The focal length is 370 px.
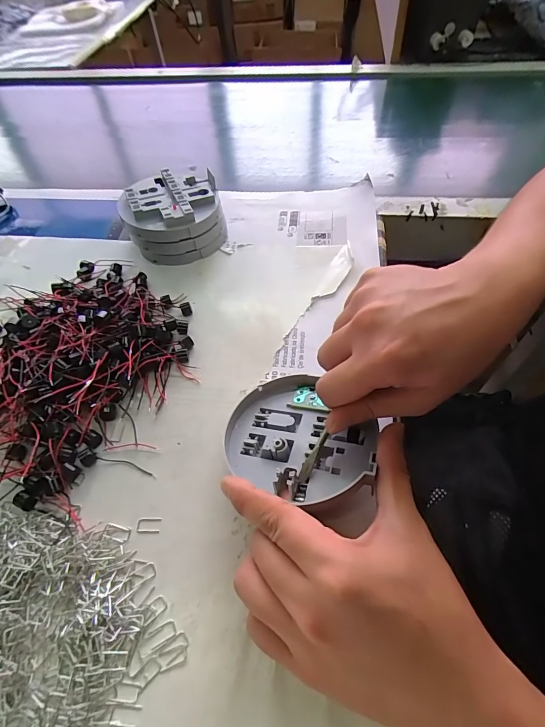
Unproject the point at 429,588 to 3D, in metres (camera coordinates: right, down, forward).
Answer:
(0.075, 0.107, 0.175)

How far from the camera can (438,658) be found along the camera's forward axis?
0.528ft

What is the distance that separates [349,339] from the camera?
0.22 m

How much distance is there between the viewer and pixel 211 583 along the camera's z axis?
8.96 inches

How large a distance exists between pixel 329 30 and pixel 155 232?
2441mm

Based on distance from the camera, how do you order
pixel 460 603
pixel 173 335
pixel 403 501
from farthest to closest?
pixel 173 335
pixel 403 501
pixel 460 603

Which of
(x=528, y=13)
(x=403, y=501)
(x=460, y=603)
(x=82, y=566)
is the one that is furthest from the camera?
(x=528, y=13)

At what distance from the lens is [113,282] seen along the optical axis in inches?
14.44

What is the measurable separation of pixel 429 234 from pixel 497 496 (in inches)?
11.83

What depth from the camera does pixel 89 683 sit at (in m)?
0.20

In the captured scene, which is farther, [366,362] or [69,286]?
[69,286]

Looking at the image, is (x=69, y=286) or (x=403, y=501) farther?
(x=69, y=286)

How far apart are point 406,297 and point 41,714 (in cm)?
30.2

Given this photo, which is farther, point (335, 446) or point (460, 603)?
point (335, 446)

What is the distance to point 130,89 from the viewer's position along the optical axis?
71.8 cm

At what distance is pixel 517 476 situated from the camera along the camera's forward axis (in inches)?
13.28

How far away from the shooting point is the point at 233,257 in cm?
39.8

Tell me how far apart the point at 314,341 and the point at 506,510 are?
0.744 ft

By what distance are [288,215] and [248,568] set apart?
0.37 metres

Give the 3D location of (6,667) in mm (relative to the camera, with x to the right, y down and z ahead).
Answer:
(-146, 167, 201)

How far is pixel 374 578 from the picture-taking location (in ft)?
0.54

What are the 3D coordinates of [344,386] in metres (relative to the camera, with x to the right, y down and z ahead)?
(0.043, 0.014, 0.219)

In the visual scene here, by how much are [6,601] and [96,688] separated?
0.07 meters
